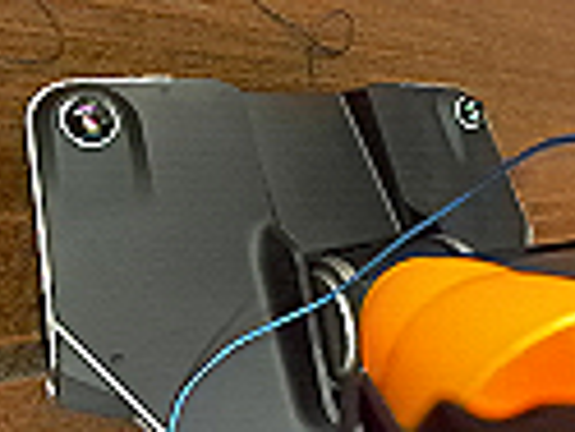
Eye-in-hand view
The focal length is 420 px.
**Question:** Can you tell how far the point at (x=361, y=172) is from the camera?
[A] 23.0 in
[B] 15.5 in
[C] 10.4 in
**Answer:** A

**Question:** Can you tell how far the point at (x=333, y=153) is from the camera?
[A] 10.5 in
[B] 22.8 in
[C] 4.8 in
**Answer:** B

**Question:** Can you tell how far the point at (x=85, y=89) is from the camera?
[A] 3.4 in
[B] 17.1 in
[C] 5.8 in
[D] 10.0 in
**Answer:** B

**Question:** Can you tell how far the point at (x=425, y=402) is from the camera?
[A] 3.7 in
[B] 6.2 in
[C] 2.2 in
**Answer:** B

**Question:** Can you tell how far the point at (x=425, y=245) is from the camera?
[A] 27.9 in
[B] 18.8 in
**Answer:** B

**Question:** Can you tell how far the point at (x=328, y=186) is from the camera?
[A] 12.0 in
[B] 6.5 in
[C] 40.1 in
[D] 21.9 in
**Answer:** D

